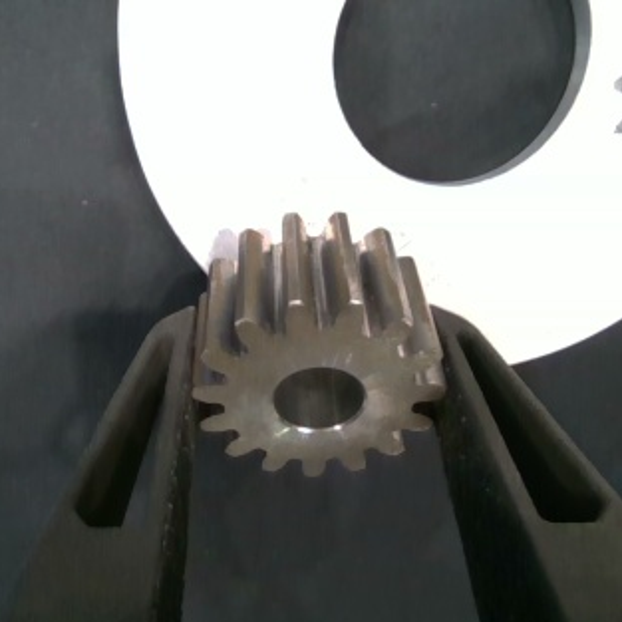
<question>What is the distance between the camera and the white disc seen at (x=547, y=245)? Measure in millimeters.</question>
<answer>139mm</answer>
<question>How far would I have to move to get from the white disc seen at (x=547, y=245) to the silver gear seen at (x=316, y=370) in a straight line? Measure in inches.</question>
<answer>2.6in</answer>
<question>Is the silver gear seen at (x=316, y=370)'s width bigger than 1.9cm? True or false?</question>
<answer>true</answer>
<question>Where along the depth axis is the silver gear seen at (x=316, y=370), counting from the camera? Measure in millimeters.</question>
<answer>108mm</answer>
